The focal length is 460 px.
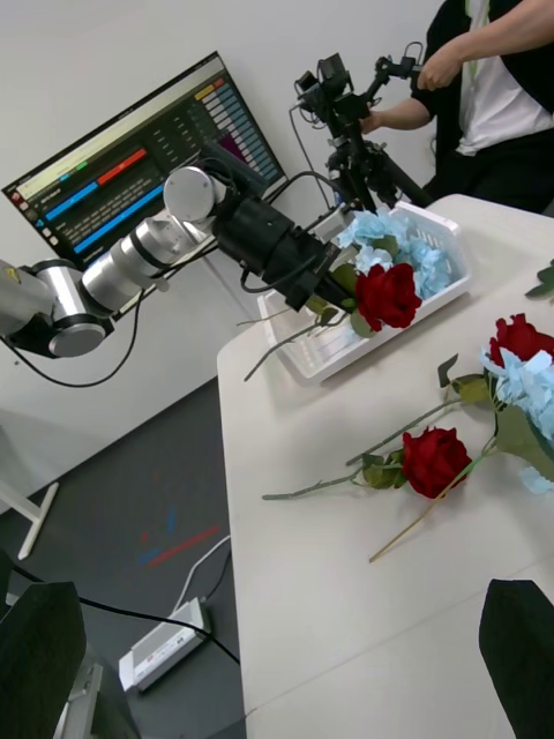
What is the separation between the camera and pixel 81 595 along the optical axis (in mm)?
2025

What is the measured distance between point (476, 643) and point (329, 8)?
8.220 ft

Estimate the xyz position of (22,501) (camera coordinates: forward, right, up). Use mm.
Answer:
(2796, -1545, -811)

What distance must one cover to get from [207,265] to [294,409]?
1.850m

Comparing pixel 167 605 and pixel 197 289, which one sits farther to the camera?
pixel 197 289

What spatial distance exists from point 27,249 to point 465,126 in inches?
80.93

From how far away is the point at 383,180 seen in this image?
112.5 cm

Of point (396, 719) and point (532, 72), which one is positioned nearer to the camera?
point (396, 719)

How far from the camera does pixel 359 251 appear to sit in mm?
837

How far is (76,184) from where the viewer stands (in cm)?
179.9

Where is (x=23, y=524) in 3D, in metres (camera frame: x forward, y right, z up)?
(2.903, -1.598, -0.992)

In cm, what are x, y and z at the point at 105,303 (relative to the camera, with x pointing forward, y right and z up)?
(66.5, -24.3, 10.0)

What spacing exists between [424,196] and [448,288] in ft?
1.876

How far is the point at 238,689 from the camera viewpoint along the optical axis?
4.244ft

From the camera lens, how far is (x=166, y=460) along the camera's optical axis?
2.470 meters

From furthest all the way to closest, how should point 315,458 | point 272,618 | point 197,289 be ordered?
point 197,289 > point 315,458 > point 272,618

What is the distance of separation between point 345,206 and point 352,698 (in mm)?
515

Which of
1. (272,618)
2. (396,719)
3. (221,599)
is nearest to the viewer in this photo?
(396,719)

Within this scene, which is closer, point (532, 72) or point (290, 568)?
point (290, 568)

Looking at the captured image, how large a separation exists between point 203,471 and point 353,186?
149.7cm

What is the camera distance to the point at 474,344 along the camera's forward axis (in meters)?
0.675

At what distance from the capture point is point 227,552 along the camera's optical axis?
171.3 cm

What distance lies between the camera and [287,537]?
608 mm
